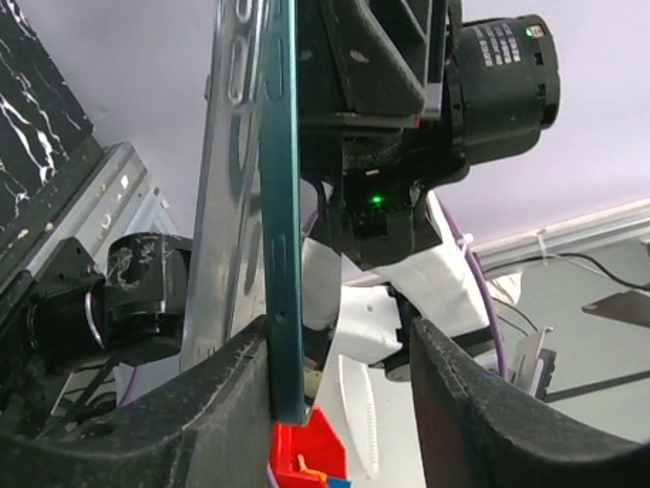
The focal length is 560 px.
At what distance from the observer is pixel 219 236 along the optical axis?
0.388ft

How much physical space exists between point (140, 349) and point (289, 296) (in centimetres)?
31.0

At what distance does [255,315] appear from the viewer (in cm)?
12.7

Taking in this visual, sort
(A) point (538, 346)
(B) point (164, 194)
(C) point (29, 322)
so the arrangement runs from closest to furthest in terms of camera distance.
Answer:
1. (C) point (29, 322)
2. (A) point (538, 346)
3. (B) point (164, 194)

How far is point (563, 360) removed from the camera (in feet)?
9.817

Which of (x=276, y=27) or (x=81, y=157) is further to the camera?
(x=81, y=157)

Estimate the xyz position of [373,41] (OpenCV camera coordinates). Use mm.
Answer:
(12, -49, 138)

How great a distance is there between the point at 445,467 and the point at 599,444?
0.031 meters

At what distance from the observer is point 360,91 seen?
159 millimetres

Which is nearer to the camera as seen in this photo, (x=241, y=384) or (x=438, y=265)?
(x=241, y=384)

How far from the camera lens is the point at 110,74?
2.032 ft

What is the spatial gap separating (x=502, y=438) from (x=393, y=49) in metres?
0.108

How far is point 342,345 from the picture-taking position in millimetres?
491

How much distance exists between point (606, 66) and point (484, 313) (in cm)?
33.0

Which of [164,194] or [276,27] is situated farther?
[164,194]

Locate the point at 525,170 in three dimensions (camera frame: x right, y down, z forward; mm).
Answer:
(249, -91, 683)

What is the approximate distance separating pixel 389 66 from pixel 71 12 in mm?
544

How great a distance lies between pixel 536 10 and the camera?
56.7 centimetres

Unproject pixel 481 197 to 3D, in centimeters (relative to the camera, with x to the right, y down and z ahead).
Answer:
(20.1, -6.0, 70.8)

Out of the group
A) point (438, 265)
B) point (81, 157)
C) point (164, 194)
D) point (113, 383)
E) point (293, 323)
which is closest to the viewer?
point (293, 323)

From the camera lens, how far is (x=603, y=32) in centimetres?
57.9

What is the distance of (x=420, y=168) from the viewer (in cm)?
30.1

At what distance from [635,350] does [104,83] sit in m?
3.083
